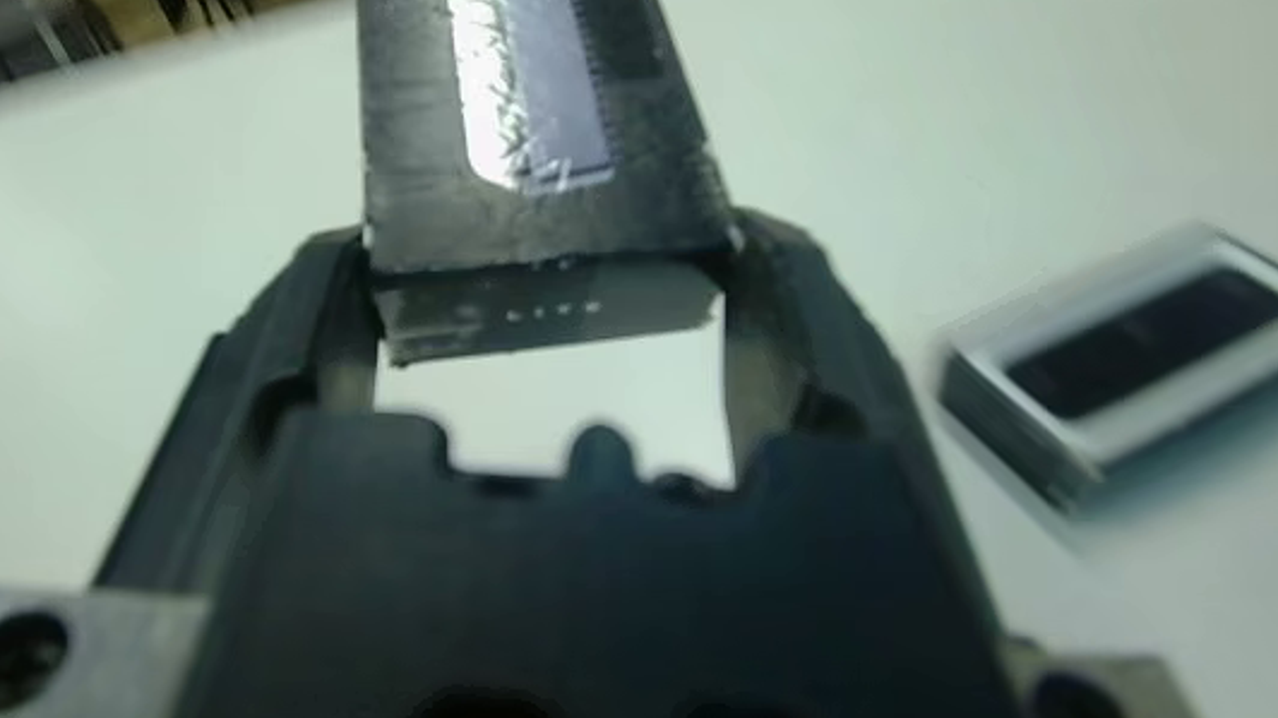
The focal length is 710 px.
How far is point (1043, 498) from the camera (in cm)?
19.8
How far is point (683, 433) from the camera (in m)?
0.24
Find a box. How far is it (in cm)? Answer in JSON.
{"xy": [546, 195], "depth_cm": 10.2}
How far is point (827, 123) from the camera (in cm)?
35.8
